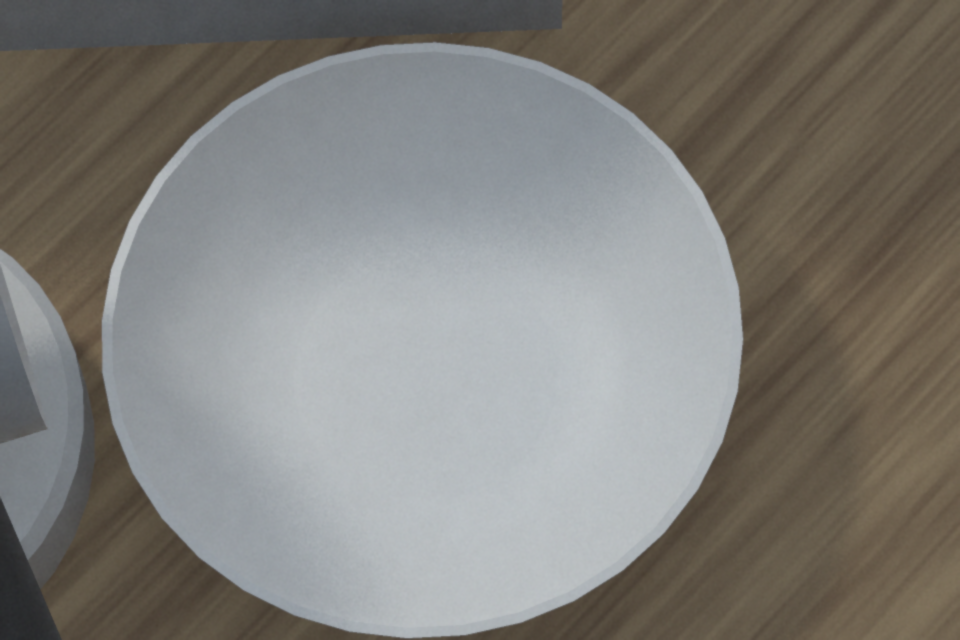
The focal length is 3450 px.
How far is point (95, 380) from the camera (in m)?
1.043
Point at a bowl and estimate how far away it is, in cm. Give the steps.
Position in the image: (421, 340)
Edges: (102, 357), (741, 323)
Span in pixels = √((741 - 102)² + (357 - 323)²) = 640 px
True span ≈ 18.6 cm
Depth = focal length × true span / span in pixels = 3450 × 18.6 / 640 = 100.3 cm
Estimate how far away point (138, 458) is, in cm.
99.0
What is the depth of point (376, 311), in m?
1.045
